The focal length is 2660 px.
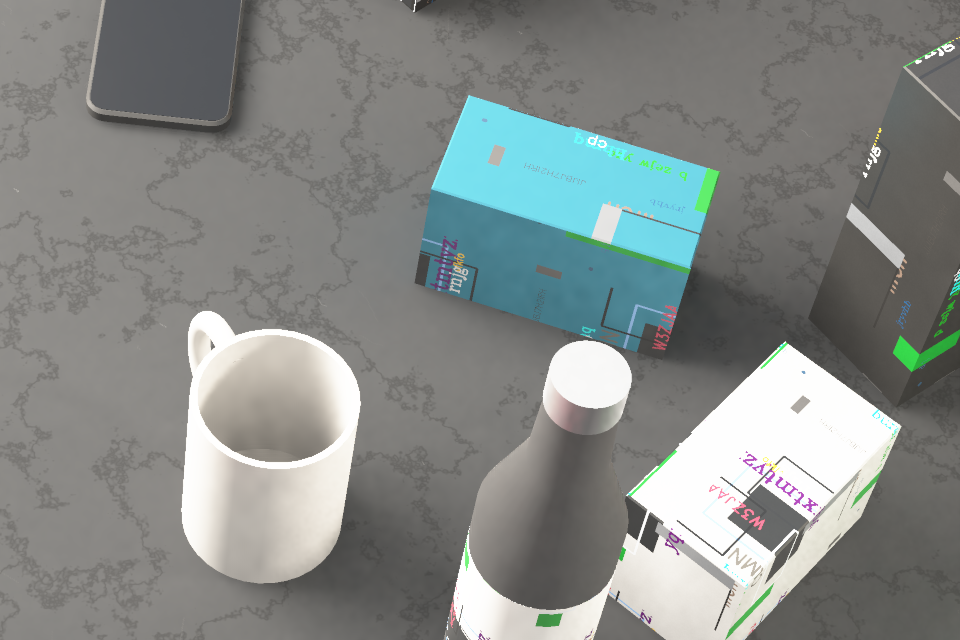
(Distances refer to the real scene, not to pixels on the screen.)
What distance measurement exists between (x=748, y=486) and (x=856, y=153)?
0.930 ft

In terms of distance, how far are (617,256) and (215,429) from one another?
199mm

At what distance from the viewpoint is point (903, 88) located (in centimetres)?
114.7

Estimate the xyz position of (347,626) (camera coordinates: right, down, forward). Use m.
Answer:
(-0.057, 0.133, 1.150)

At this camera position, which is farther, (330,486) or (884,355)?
(884,355)

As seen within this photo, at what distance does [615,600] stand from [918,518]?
15.3 centimetres

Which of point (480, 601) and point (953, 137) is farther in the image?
point (953, 137)

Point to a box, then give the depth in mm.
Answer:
[564,226], 1206 mm

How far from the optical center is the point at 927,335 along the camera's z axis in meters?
1.212

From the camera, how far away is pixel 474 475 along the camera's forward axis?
120.5 cm

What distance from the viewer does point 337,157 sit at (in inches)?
51.48

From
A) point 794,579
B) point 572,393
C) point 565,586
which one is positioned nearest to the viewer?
point 572,393

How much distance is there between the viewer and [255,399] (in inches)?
45.77

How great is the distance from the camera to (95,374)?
1212 mm

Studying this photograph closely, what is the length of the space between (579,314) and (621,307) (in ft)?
0.076

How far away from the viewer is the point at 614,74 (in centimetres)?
136.5

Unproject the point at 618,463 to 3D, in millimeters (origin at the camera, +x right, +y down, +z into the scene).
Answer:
(64, 66, 1220)

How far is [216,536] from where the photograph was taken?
3.734ft
